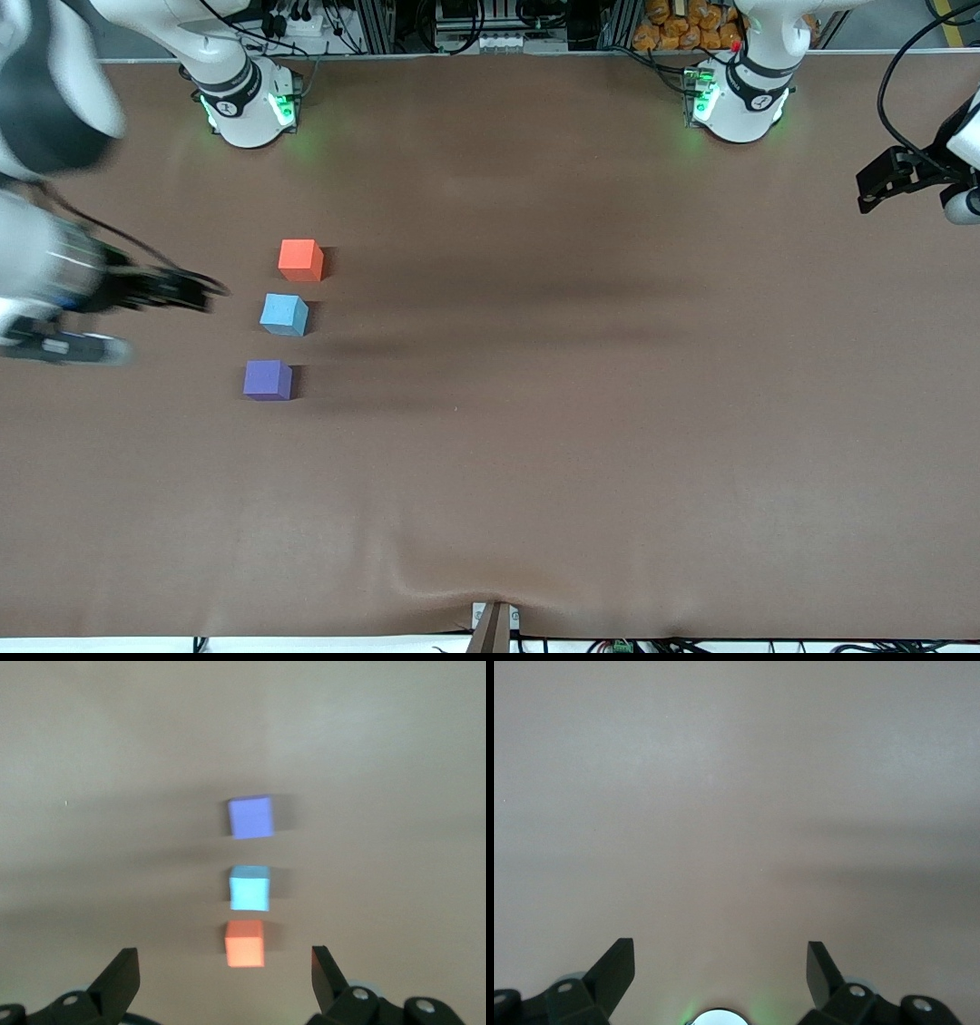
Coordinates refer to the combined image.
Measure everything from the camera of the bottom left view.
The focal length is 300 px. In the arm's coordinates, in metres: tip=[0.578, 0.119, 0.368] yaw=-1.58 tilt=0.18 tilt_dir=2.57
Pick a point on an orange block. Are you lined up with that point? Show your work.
Orange block: pixel (244, 944)
Where the gripper would land: (255, 830)
Gap right in the picture ≈ -0.019 m
Gap up in the picture ≈ -0.211 m
Picture right, in the arm's axes = (cos(yaw), sin(yaw)) = (cos(-1.58), sin(-1.58)) = (-0.009, -1.000)
Picture up, in the arm's axes = (-sin(yaw), cos(yaw)) = (1.000, -0.009)
Move = gap right × picture right + gap up × picture up = -0.019 × (-0.009, -1.000) + (-0.211) × (1.000, -0.009) = (-0.211, 0.021) m
Target = tip + move = (0.578, 0.119) + (-0.211, 0.021) = (0.367, 0.140) m
Distance to move = √((-0.211)² + 0.021²) = 0.212 m
Lined up (within 0.02 m)? 0.212 ≥ 0.02, so no
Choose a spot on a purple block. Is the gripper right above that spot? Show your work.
Purple block: pixel (251, 817)
Where the gripper would land: (255, 830)
Gap right in the picture ≈ -0.006 m
Gap up in the picture ≈ 0.020 m
Picture right, in the arm's axes = (cos(yaw), sin(yaw)) = (cos(-1.58), sin(-1.58)) = (-0.009, -1.000)
Picture up, in the arm's axes = (-sin(yaw), cos(yaw)) = (1.000, -0.009)
Move = gap right × picture right + gap up × picture up = -0.006 × (-0.009, -1.000) + 0.020 × (1.000, -0.009) = (0.020, 0.006) m
Target = tip + move = (0.578, 0.119) + (0.020, 0.006) = (0.598, 0.125) m
Distance to move = √(0.020² + 0.006²) = 0.021 m
Lined up (within 0.02 m)? 0.021 ≥ 0.02, so no
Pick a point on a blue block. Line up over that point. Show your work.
Blue block: pixel (251, 889)
Where the gripper would land: (255, 830)
Gap right in the picture ≈ -0.008 m
Gap up in the picture ≈ -0.106 m
Picture right, in the arm's axes = (cos(yaw), sin(yaw)) = (cos(-1.58), sin(-1.58)) = (-0.009, -1.000)
Picture up, in the arm's axes = (-sin(yaw), cos(yaw)) = (1.000, -0.009)
Move = gap right × picture right + gap up × picture up = -0.008 × (-0.009, -1.000) + (-0.106) × (1.000, -0.009) = (-0.106, 0.009) m
Target = tip + move = (0.578, 0.119) + (-0.106, 0.009) = (0.472, 0.128) m
Distance to move = √((-0.106)² + 0.009²) = 0.106 m
Lined up already (within 0.02 m)? 0.106 ≥ 0.02, so no
